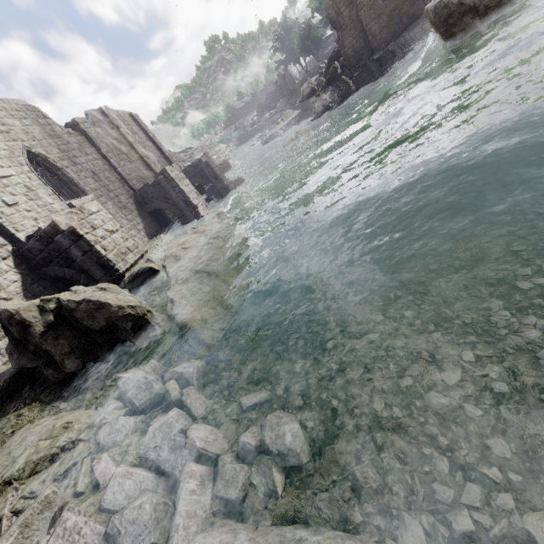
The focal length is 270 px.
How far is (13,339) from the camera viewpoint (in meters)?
6.48

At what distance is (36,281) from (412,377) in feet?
43.4

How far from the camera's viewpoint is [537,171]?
5.18 metres

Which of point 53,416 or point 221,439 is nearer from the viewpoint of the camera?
point 221,439

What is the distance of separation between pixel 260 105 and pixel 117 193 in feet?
193

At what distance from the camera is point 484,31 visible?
10016 mm

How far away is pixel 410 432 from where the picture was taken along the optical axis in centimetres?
279

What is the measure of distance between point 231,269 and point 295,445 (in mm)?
5125

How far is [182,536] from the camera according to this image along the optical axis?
266 cm

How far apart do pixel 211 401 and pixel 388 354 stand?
2.78m

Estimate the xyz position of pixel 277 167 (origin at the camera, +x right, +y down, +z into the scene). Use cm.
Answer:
(43, -818, 2136)

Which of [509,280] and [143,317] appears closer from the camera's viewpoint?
[509,280]

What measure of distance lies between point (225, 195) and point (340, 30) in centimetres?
2333

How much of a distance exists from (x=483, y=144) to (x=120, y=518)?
10.2 m

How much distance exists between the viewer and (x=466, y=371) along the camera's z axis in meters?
3.01

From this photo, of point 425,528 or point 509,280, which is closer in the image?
point 425,528

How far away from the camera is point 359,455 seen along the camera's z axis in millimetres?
2840

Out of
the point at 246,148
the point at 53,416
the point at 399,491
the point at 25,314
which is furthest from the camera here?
the point at 246,148

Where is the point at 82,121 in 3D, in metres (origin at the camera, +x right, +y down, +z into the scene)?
(-12.50, -9.92, 17.89)

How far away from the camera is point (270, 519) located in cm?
274

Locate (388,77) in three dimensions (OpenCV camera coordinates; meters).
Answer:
(8.61, -14.31, 20.05)

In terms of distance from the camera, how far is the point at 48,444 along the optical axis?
4.43 m

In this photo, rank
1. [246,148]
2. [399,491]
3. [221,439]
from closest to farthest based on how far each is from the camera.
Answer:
[399,491]
[221,439]
[246,148]
